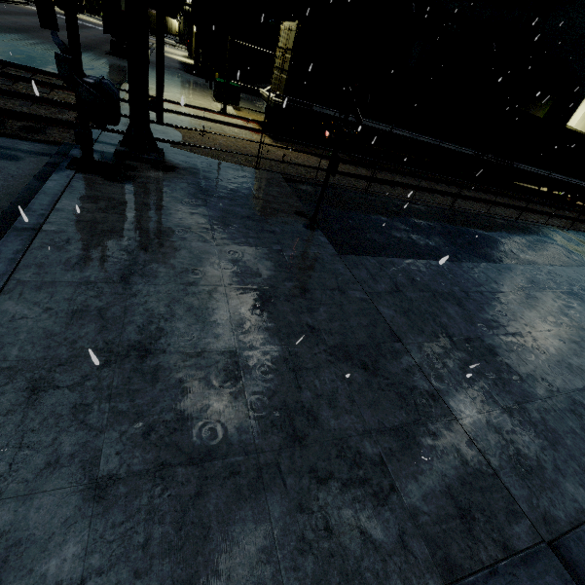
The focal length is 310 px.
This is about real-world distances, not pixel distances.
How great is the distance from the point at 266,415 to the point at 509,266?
28.4 ft

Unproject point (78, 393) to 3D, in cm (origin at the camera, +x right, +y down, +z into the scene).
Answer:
(-195, 92, 285)

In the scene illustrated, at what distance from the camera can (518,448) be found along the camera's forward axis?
363 centimetres

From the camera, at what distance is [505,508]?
300 centimetres

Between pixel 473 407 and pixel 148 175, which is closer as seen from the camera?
pixel 473 407

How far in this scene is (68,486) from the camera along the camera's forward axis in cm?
229

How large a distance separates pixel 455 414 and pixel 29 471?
4.23 m

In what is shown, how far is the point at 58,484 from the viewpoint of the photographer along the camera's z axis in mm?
2288

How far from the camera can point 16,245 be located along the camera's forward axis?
13.7 ft

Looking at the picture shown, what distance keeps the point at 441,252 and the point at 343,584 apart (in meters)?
8.78

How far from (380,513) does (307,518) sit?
67cm

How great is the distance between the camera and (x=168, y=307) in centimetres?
402

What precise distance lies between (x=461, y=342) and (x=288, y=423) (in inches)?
137

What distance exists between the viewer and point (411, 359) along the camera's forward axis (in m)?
4.42

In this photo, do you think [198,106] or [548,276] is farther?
[198,106]

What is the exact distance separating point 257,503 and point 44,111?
12.0m

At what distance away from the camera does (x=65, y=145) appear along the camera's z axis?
7.83 meters

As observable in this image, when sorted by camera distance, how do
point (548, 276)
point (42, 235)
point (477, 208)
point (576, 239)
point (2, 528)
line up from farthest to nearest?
1. point (576, 239)
2. point (477, 208)
3. point (548, 276)
4. point (42, 235)
5. point (2, 528)

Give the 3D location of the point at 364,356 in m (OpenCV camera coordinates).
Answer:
(0.98, 0.88, 4.22)

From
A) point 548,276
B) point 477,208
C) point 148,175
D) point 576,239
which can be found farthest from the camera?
point 576,239

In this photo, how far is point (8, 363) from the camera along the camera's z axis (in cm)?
291

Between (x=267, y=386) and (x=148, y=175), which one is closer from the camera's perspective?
(x=267, y=386)

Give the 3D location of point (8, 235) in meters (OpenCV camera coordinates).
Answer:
(-3.87, -0.78, 4.30)
